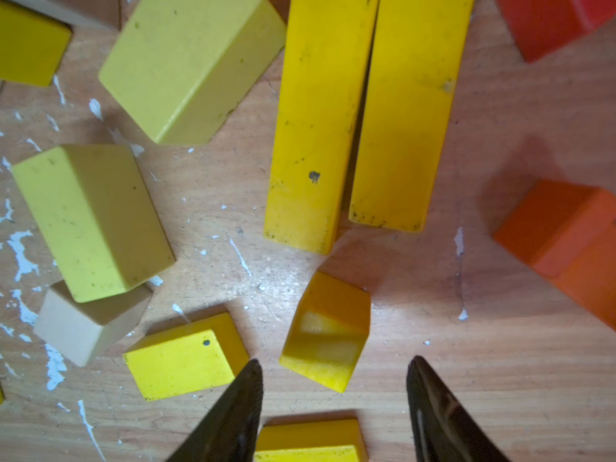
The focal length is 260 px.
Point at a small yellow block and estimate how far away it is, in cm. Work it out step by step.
Location: (191, 357)
Endpoints: (132, 375), (242, 343)
Span in pixels = sqrt((242 - 132)**2 + (375 - 343)**2) = 115 px
Real span ~ 6.2 cm
Depth = focal length * real span / span in pixels = 260 * 6.2 / 115 = 14.0 cm
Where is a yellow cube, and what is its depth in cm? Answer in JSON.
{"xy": [194, 50], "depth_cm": 8.5}
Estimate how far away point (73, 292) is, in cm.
11.5
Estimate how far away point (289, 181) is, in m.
0.106
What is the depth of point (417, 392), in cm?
8.2
